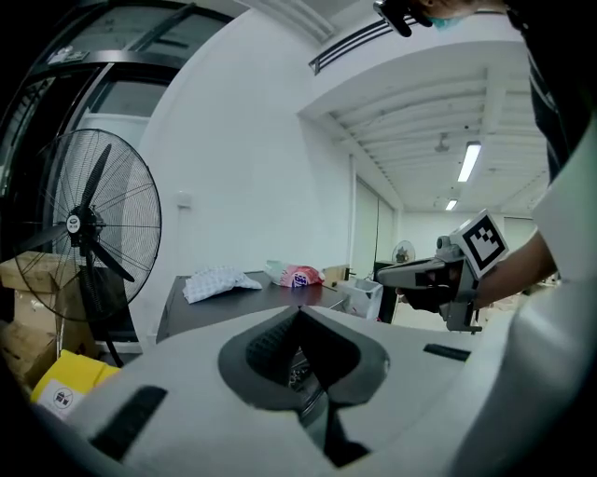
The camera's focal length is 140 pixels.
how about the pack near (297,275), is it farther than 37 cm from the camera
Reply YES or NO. YES
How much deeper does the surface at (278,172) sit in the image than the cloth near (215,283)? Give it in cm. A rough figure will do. It's 74 cm farther away.
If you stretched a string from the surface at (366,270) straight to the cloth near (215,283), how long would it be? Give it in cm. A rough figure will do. approx 301 cm
